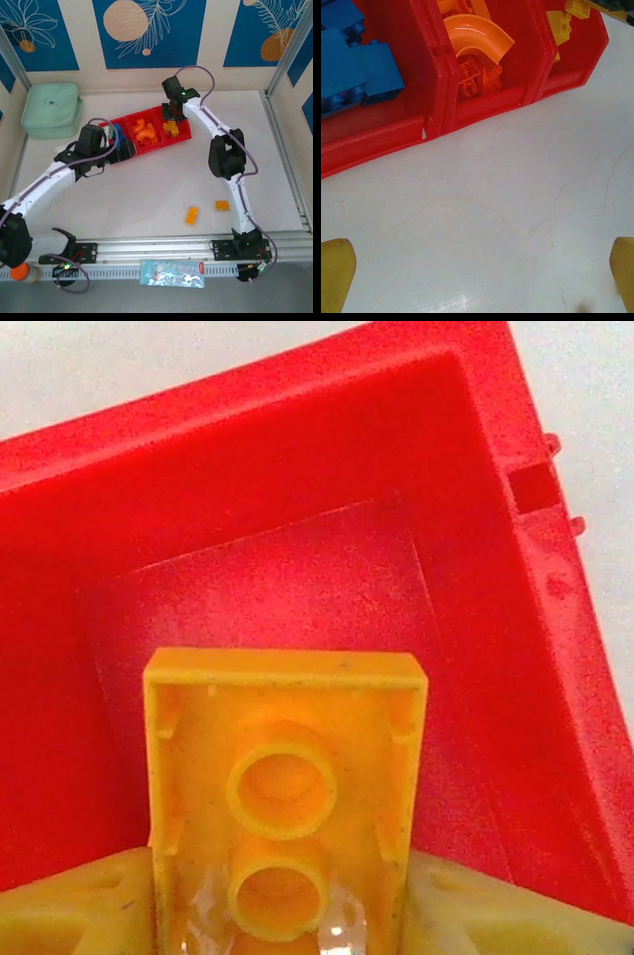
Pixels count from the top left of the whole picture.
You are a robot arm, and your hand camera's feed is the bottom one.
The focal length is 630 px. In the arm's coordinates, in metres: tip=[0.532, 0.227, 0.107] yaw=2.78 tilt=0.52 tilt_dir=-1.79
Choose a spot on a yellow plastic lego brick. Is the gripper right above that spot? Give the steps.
Yellow plastic lego brick: pixel (284, 751)
Going straight down, the gripper lands at: (276, 879)
Error right in the picture ~ 0.002 m
Error up in the picture ~ 0.021 m
Picture right, in the arm's axes = (cos(yaw), sin(yaw)) = (cos(2.78), sin(2.78)) = (-0.935, 0.354)
Picture up, in the arm's axes = (-sin(yaw), cos(yaw)) = (-0.354, -0.935)
Move = error right * picture right + error up * picture up = 0.002 * (-0.935, 0.354) + 0.021 * (-0.354, -0.935) = (-0.009, -0.019) m
Target = tip + move = (0.532, 0.227) + (-0.009, -0.019) = (0.523, 0.208) m
Distance to move = sqrt((-0.009)**2 + (-0.019)**2) = 0.021 m
Lined up (within 0.02 m)? 0.021 >= 0.02, so no
